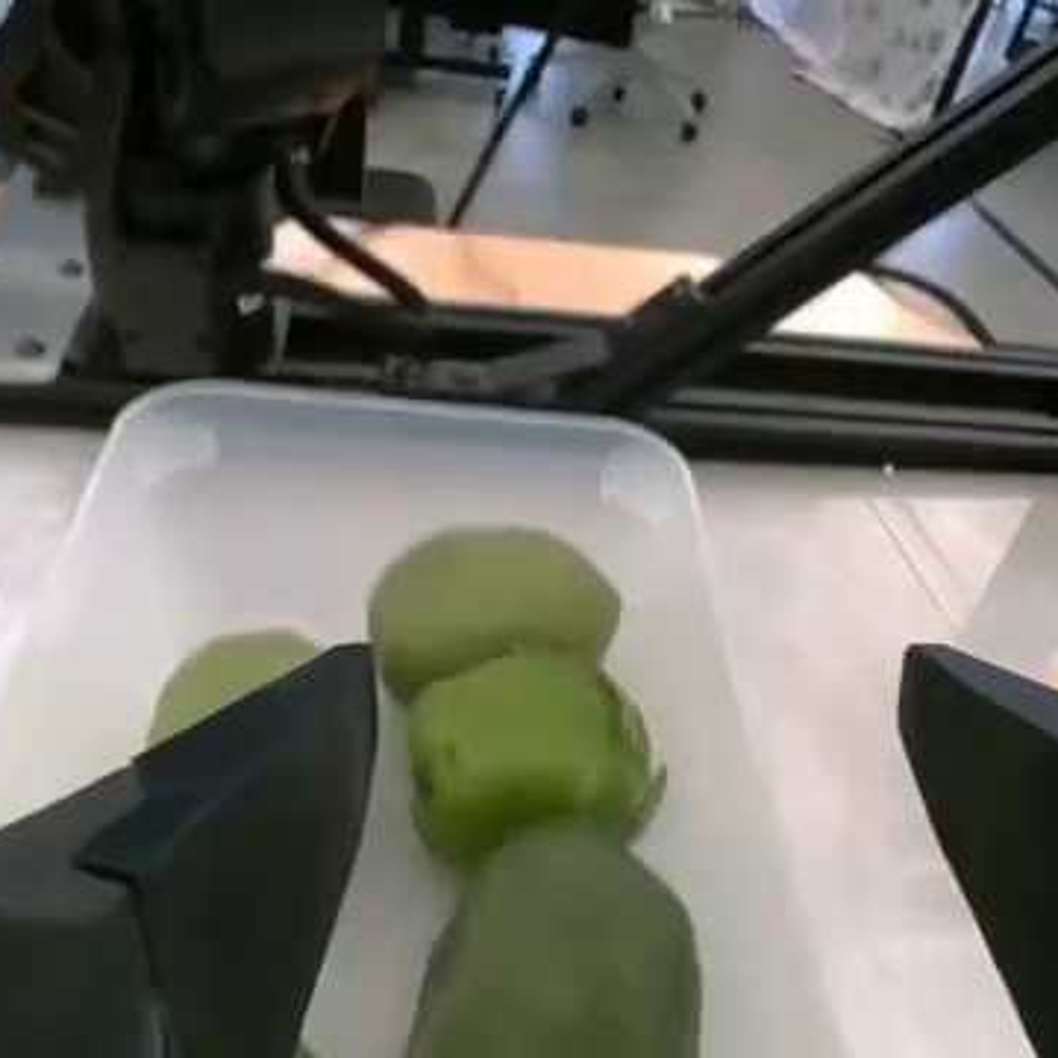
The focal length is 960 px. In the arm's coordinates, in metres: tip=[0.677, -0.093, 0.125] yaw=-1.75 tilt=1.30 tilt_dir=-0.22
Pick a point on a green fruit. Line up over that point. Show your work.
Green fruit: at (495, 592)
Spot straight below the gripper: (566, 978)
Error right in the picture ≈ -0.016 m
Error up in the picture ≈ 0.098 m
Picture right, in the arm's axes = (cos(yaw), sin(yaw)) = (cos(-1.75), sin(-1.75)) = (-0.178, -0.984)
Picture up, in the arm's axes = (-sin(yaw), cos(yaw)) = (0.984, -0.178)
Move = error right * picture right + error up * picture up = -0.016 * (-0.178, -0.984) + 0.098 * (0.984, -0.178) = (0.099, -0.002) m
Target = tip + move = (0.677, -0.093) + (0.099, -0.002) = (0.776, -0.095) m
Distance to move = sqrt(0.099^2 + (-0.002)^2) = 0.099 m
Already lined up (within 0.02 m)? 0.099 >= 0.02, so no
